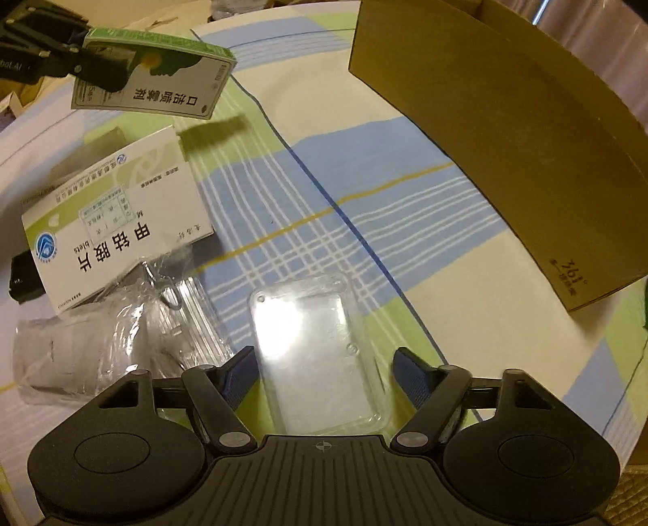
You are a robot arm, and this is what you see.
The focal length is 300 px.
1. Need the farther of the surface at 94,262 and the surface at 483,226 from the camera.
The surface at 483,226
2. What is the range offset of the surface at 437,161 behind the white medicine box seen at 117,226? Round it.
Roughly 10 centimetres
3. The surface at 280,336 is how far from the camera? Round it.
Roughly 17 centimetres
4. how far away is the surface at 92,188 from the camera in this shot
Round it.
Roughly 13 centimetres
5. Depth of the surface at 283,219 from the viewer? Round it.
Roughly 20 centimetres
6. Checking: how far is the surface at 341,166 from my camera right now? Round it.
Roughly 22 centimetres
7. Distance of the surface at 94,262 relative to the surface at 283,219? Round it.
Roughly 13 centimetres
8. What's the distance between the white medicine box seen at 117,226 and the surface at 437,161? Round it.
Roughly 25 centimetres
